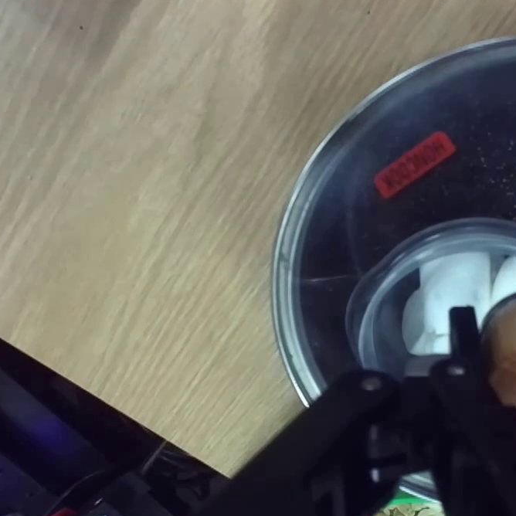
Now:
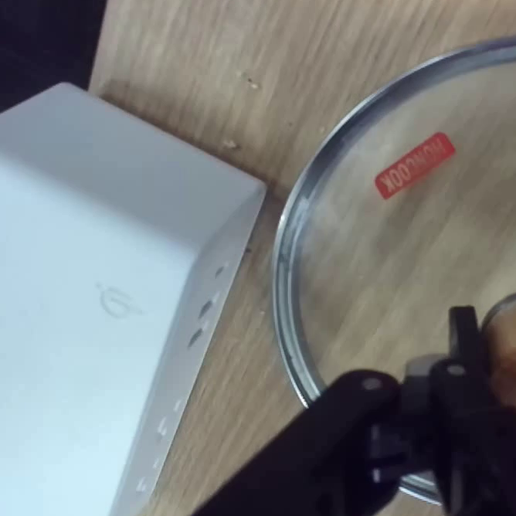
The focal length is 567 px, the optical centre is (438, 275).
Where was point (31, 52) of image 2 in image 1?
out of view
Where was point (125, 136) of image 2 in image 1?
out of view
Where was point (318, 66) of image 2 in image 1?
out of view
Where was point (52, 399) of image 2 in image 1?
out of view
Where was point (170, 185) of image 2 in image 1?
out of view
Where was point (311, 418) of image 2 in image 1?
on the gripper
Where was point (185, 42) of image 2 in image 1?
out of view
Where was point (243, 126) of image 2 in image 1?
out of view
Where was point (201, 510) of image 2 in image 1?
on the gripper
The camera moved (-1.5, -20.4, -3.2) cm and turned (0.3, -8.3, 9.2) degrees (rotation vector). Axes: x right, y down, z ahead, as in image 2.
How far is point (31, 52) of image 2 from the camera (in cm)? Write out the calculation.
In image 1: out of view, so can't triangulate
Depth ≈ 97.1 cm
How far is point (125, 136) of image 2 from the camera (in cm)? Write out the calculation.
In image 1: out of view, so can't triangulate
Depth ≈ 18.3 cm
